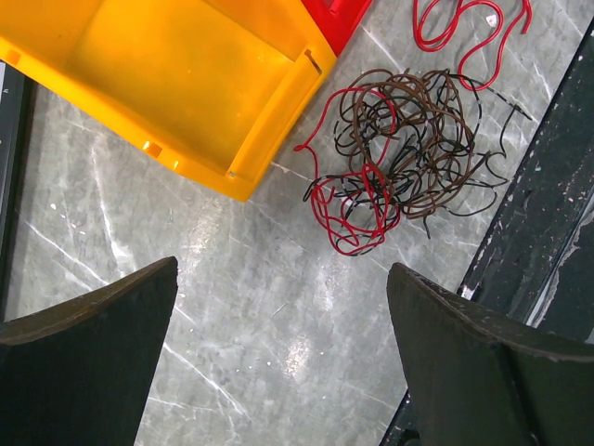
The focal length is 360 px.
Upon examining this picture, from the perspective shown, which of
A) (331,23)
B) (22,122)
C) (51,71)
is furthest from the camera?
(22,122)

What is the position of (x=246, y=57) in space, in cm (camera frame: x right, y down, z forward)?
(-3.7, -12.6, 27.2)

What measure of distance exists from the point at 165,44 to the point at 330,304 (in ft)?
0.779

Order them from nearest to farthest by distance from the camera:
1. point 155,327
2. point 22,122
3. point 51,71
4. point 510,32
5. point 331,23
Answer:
point 155,327 < point 51,71 < point 331,23 < point 22,122 < point 510,32

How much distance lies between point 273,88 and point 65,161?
0.168m

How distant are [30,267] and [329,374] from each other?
25.4 cm

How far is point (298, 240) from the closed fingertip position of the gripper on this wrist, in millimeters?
141

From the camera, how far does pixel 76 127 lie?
27.3 centimetres

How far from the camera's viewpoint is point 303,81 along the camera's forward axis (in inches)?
9.42

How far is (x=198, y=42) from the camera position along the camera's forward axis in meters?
0.270

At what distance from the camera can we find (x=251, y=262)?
290mm

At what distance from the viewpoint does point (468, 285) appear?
0.299 metres

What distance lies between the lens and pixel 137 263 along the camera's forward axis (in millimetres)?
286

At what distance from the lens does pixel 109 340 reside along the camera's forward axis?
9.6 centimetres

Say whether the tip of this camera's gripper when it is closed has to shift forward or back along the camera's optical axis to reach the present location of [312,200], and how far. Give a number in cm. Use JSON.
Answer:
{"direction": "forward", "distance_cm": 13.7}

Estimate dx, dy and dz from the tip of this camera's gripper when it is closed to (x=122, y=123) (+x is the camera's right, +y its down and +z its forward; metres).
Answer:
(-0.090, -0.074, 0.050)

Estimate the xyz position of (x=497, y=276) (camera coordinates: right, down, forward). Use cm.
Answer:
(16.7, 4.2, 29.9)

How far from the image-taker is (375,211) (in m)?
0.288

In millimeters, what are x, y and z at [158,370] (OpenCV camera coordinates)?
(-112, 118, 295)

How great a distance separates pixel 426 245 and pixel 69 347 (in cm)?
26.7

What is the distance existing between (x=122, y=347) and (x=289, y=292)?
0.196 meters

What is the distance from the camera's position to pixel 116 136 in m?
0.276

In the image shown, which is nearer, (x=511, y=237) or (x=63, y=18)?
(x=63, y=18)

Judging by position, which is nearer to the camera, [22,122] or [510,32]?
[22,122]

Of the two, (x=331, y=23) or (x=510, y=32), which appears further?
(x=510, y=32)

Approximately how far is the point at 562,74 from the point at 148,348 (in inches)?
13.77

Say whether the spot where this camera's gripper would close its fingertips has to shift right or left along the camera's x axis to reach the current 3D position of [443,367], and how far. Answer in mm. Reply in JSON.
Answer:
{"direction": "right", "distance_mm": 44}
